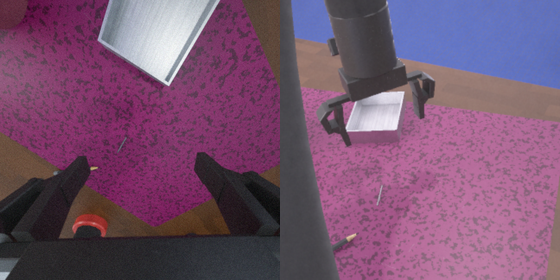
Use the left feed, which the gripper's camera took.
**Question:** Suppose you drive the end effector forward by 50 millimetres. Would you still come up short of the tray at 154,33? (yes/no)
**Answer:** yes

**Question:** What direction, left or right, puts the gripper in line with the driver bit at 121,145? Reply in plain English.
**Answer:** To grasp the driver bit at 121,145, the jaws have to slide left.

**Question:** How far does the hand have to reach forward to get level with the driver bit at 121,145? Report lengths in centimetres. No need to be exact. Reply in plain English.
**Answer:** The gripper's remaining advance to be level with the driver bit at 121,145 is 9 centimetres.

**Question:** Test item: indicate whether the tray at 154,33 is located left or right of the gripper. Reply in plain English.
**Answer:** The lateral correction needed for the tray at 154,33 is to the right.

